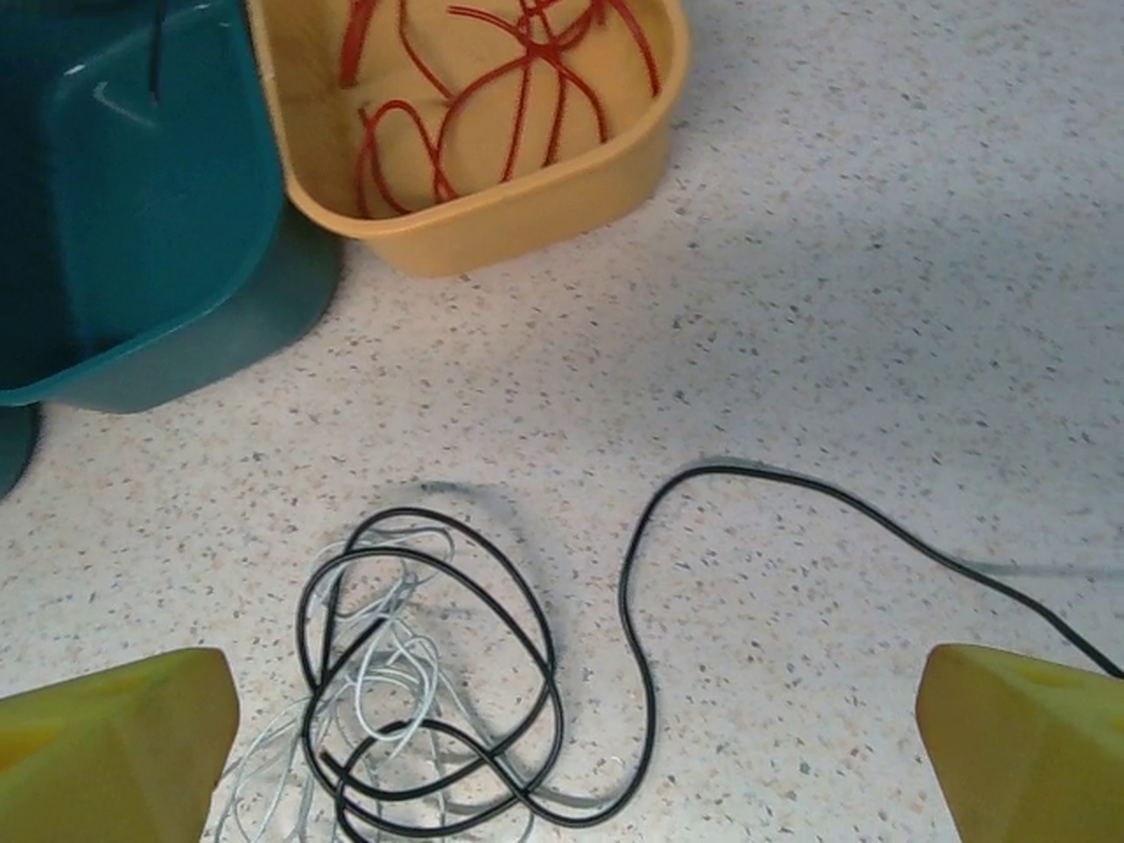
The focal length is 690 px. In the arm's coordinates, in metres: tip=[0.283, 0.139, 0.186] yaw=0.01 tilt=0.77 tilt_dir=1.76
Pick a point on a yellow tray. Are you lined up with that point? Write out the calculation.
Yellow tray: pixel (599, 180)
Where the gripper would land if lowered vertically: (654, 654)
Error right in the image ≈ -0.008 m
Error up in the image ≈ 0.169 m
Image right, in the arm's axes = (cos(yaw), sin(yaw)) = (cos(0.01), sin(0.01)) = (1.000, 0.010)
Image up, in the arm's axes = (-sin(yaw), cos(yaw)) = (-0.010, 1.000)
Move = error right × image right + error up × image up = -0.008 × (1.000, 0.010) + 0.169 × (-0.010, 1.000) = (-0.010, 0.169) m
Target = tip + move = (0.283, 0.139) + (-0.010, 0.169) = (0.273, 0.308) m
Distance to move = √((-0.010)² + 0.169²) = 0.169 m
Lined up (within 0.02 m)? 0.169 ≥ 0.02, so no
